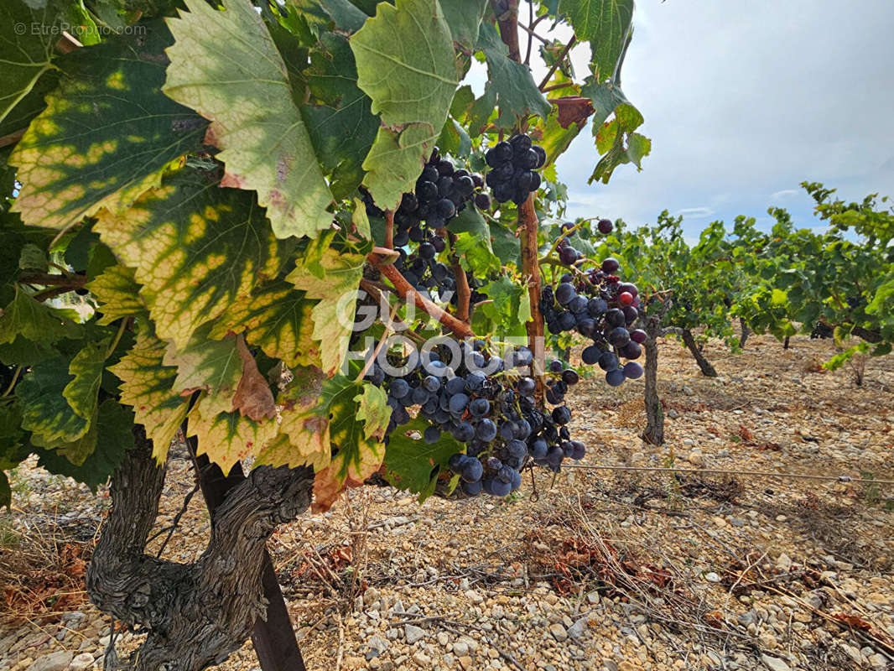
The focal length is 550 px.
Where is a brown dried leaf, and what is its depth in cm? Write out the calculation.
Position in the image: (252, 387)
Edge pixels: (239, 334), (260, 419)
Apparent size = √((260 - 239)² + (419 - 334)²) = 88 px
Real size ≈ 6.3 cm
Distance from the camera = focal length × real size / apparent size = 550 × 6.3 / 88 = 39.4 cm
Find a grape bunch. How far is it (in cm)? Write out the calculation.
Position in the image: (481, 415)
Edge pixels: (376, 361), (579, 458)
Apparent size = √((579 - 376)² + (458 - 361)²) = 225 px
Real size ≈ 21.9 cm
Distance from the camera = focal length × real size / apparent size = 550 × 21.9 / 225 = 53.5 cm
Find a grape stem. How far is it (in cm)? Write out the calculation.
Position in the image: (418, 296)
Edge pixels: (367, 255), (471, 337)
Apparent size = √((471 - 367)² + (337 - 255)²) = 132 px
Real size ≈ 11.3 cm
Distance from the camera = focal length × real size / apparent size = 550 × 11.3 / 132 = 47.1 cm
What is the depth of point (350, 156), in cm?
33.0
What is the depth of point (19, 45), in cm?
28.6
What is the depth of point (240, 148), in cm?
28.5
